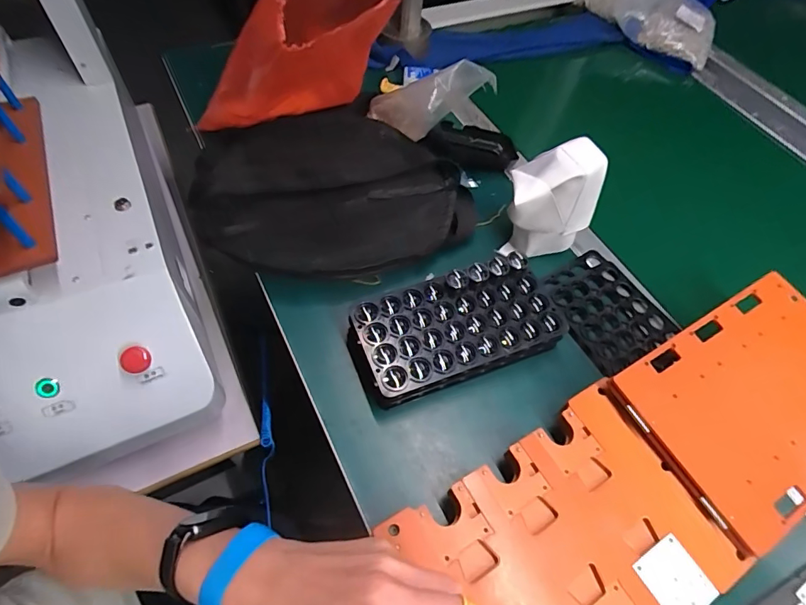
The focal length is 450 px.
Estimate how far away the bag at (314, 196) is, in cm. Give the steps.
Edges: (195, 229), (457, 166)
Real size ~ 31.0 cm
Size in pixels = sqrt((457 - 195)**2 + (229 - 166)**2) = 269 px
Depth = focal length * real size / size in pixels = 450 * 31.0 / 269 = 51.9 cm
